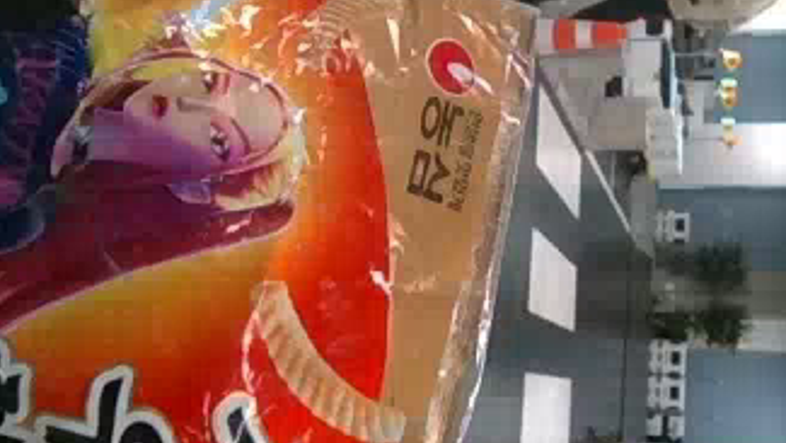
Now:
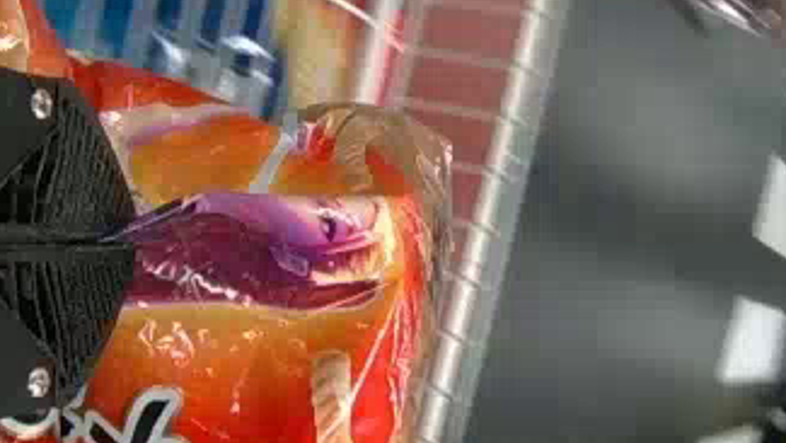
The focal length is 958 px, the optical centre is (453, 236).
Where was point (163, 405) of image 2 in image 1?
moved
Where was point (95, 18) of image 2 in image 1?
out of view
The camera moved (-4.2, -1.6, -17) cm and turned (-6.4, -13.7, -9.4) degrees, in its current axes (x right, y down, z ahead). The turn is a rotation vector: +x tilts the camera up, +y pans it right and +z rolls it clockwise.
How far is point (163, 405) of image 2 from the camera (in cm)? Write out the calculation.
Same point in image 1: it moved, so can't triangulate
Estimated depth ≈ 20.0 cm
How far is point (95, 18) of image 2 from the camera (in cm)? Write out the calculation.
Same point in image 1: out of view, so can't triangulate
Estimated depth ≈ 46.9 cm
